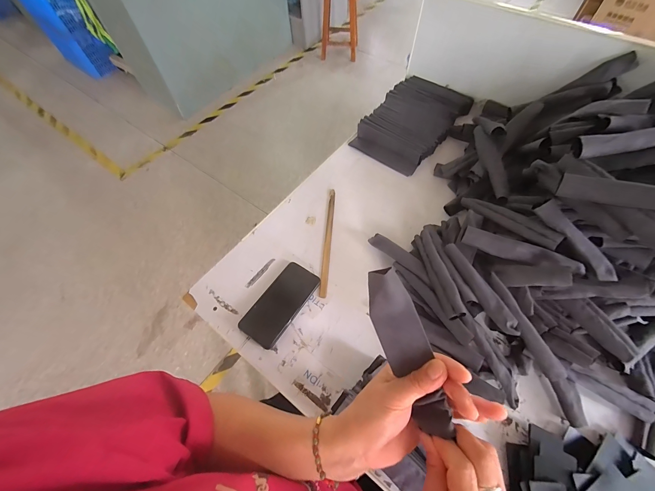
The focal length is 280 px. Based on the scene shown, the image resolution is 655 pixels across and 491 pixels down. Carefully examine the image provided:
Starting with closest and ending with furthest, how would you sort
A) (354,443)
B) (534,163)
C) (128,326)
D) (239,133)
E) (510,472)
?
(354,443) < (510,472) < (534,163) < (128,326) < (239,133)

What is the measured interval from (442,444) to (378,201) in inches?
20.01

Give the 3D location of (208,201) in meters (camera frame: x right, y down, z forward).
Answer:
(-0.731, -0.267, 1.724)

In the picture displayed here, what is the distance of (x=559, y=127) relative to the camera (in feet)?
1.702

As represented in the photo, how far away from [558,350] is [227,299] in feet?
1.902

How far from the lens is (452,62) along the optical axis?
0.770 metres

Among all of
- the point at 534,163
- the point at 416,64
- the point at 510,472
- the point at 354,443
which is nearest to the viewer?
the point at 354,443

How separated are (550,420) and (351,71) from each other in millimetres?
2495

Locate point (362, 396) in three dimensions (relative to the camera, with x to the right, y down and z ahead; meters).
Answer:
(0.035, 0.152, 0.282)

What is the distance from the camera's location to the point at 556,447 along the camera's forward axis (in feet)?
1.352

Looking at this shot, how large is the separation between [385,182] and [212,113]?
6.425ft

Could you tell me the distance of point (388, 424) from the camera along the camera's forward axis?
0.853 ft

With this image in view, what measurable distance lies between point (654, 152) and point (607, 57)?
0.926ft

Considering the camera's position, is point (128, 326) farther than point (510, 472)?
Yes

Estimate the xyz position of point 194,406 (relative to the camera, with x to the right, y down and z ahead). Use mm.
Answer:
(-147, 178, 311)

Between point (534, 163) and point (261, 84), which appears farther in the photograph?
point (261, 84)

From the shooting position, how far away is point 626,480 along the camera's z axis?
37.8 cm

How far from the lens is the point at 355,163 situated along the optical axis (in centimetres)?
73.5

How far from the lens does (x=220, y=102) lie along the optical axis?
7.478 ft

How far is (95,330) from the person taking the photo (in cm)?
139.8

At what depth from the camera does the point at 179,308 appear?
137.1cm

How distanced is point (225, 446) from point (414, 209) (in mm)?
561
